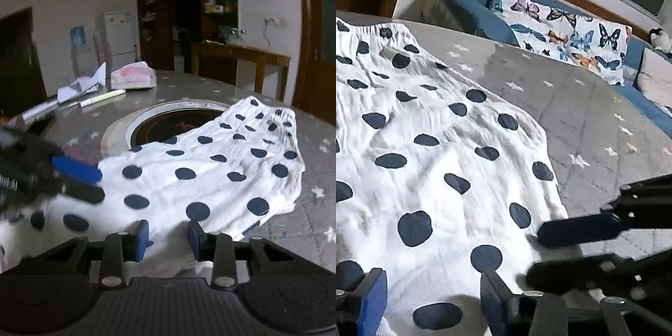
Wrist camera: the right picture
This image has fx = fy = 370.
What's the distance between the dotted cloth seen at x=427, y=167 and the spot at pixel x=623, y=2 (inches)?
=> 129.3 in.
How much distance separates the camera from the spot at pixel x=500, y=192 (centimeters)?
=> 25.6 cm.
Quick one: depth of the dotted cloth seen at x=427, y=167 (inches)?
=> 9.5 in.
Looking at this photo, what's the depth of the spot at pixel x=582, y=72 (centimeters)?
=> 75.3 cm.
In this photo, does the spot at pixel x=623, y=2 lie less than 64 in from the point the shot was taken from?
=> No.
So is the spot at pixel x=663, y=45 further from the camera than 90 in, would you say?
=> Yes.
